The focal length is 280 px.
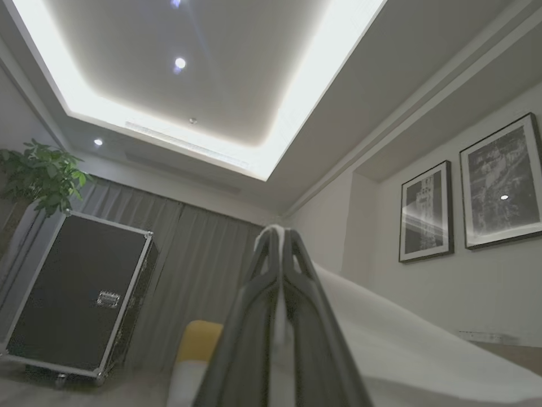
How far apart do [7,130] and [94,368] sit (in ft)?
7.299

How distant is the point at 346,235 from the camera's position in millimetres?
2175

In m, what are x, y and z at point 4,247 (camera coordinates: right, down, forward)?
(-2.477, 0.410, 2.498)

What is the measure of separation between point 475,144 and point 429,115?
326mm

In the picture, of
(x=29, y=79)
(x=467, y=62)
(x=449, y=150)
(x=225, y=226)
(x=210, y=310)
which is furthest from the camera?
(x=225, y=226)

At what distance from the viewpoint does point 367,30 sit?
62.61 inches

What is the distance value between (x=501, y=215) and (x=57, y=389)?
9.914 ft

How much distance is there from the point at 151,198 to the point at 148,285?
1163 mm

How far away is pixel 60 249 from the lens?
2.225 metres

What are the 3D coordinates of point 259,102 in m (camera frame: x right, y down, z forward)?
(-0.097, -0.890, 2.460)

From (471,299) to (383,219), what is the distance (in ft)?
3.284

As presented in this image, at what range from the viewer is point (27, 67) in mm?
2368

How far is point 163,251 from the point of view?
354.1 cm

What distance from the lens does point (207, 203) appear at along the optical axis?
12.768 ft

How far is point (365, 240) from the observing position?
7.253ft

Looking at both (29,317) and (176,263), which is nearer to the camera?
(29,317)

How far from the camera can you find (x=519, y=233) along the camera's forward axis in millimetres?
1152

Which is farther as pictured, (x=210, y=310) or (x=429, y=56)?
(x=210, y=310)

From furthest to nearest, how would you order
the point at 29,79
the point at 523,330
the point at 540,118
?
the point at 29,79, the point at 540,118, the point at 523,330

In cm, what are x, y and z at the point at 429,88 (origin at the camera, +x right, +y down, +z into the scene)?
(98.9, -71.8, 170.0)

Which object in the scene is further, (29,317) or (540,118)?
(29,317)

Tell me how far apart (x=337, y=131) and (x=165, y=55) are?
1518 millimetres

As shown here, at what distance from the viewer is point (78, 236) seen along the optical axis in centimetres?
229.5
